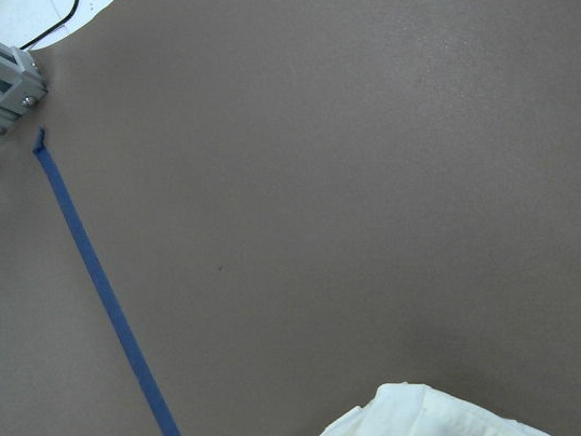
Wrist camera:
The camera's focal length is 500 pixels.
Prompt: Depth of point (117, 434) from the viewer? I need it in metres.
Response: 0.296

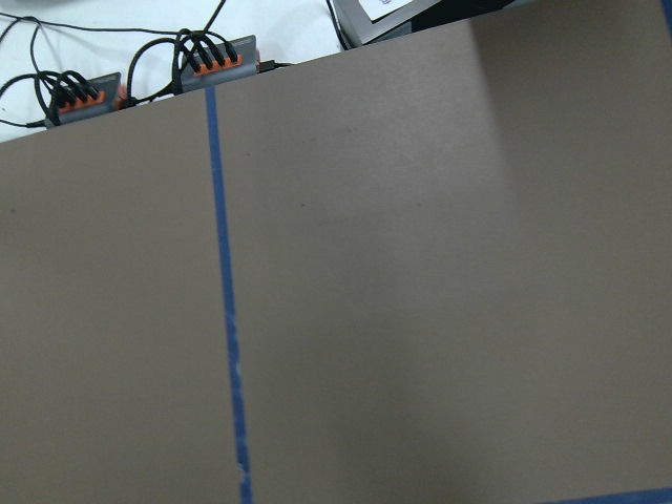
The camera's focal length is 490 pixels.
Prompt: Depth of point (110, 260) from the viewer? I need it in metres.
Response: 0.448

